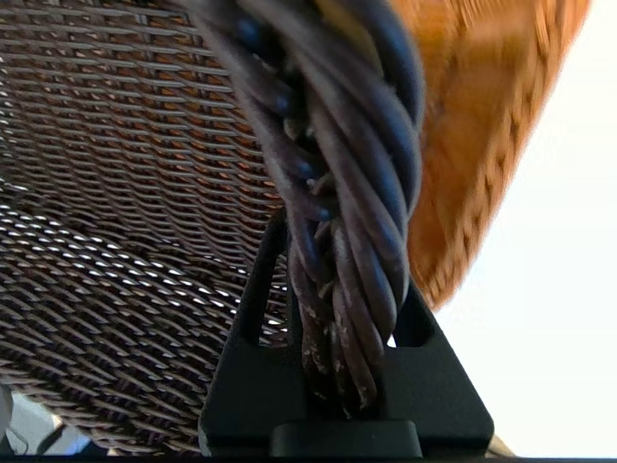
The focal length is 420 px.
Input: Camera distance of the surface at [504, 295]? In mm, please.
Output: About 355 mm
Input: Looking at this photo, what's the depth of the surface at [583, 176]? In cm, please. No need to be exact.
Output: About 30 cm
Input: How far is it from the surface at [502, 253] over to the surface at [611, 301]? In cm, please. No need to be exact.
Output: About 8 cm
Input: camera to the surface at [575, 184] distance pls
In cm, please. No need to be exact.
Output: About 31 cm
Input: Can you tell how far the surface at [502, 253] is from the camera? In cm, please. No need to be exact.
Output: About 34 cm
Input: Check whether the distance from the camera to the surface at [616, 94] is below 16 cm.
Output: No
